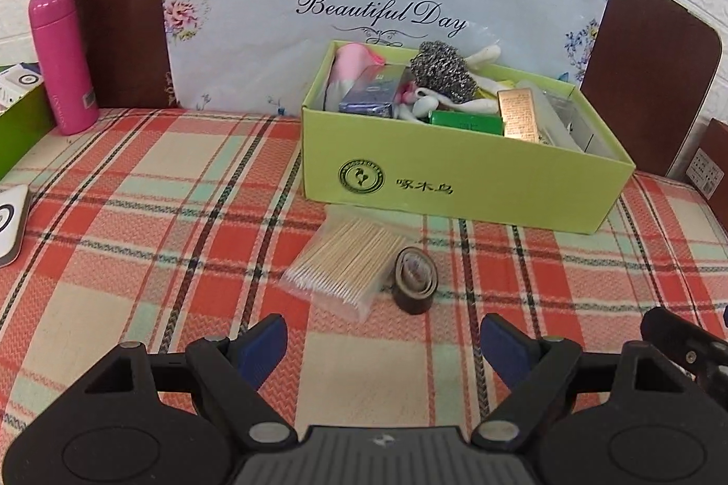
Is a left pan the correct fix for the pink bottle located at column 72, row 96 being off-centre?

yes

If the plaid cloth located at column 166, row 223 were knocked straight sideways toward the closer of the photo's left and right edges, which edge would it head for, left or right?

left

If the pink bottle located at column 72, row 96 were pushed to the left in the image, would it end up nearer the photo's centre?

no

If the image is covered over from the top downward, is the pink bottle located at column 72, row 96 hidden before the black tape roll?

yes

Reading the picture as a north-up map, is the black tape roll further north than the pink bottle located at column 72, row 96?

no

